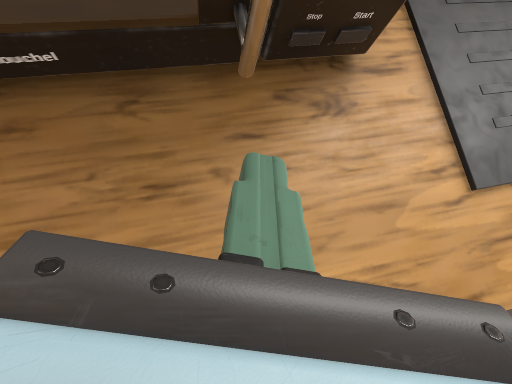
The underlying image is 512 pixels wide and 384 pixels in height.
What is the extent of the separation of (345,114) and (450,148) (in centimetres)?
11.8

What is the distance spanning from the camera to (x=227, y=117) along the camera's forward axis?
280mm

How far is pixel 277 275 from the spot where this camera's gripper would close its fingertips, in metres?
0.091

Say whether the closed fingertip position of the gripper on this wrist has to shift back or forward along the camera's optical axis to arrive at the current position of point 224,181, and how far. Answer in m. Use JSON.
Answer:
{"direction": "forward", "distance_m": 0.112}

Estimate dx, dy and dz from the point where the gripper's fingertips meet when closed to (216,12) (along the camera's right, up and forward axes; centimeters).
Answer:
(-3.1, 11.9, 6.4)

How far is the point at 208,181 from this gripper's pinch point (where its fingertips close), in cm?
11.8

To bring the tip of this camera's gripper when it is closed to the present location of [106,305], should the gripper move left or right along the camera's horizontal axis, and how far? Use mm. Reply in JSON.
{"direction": "left", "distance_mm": 29}

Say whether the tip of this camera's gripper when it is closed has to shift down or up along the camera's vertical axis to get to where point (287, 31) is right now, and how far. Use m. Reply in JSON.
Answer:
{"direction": "up", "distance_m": 0.123}

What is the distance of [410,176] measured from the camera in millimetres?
298

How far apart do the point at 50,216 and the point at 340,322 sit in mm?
249

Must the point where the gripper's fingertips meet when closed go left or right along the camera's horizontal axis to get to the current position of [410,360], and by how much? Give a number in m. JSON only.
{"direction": "right", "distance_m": 0.026}

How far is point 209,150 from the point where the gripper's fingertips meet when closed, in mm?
128

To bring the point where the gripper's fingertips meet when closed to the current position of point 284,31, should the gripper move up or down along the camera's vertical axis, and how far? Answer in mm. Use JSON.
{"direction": "up", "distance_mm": 123}

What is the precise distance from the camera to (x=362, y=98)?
310 mm

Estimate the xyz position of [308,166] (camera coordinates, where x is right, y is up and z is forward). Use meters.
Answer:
(0.049, 0.024, 0.282)

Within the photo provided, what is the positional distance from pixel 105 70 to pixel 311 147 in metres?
0.192

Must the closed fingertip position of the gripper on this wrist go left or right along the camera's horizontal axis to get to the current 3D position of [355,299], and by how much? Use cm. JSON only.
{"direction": "right", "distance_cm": 1.9}

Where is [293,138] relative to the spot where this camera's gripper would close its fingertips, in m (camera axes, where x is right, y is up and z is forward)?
(0.033, 0.041, 0.134)

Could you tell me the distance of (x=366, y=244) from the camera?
0.896 ft

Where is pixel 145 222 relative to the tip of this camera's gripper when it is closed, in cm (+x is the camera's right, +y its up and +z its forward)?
(-9.3, -3.5, 9.3)
